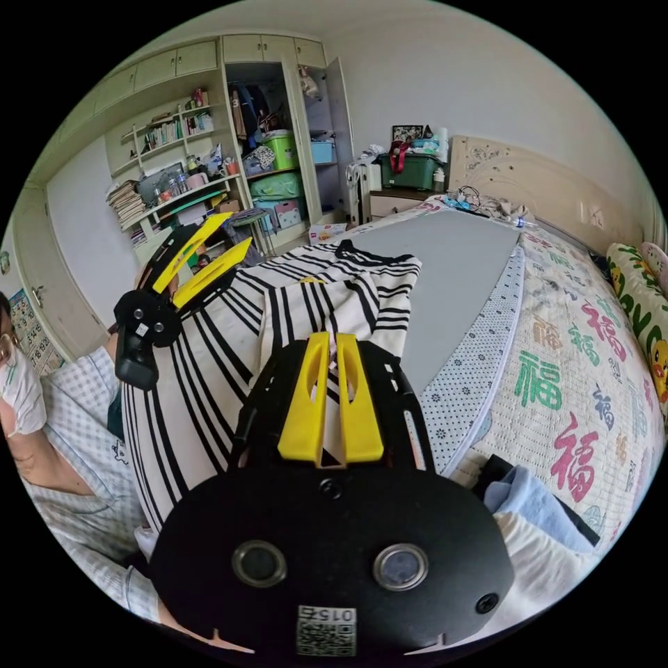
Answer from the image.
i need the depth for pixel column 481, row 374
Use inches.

Approximately 8.1 in.

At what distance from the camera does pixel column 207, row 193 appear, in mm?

Roughly 1303 mm from the viewpoint.

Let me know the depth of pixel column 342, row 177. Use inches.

The depth is 74.3 in.

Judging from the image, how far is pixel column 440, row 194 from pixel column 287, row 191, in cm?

approx 146.6 cm

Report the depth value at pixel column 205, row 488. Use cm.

About 4.0 cm.

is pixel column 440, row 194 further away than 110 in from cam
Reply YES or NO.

NO

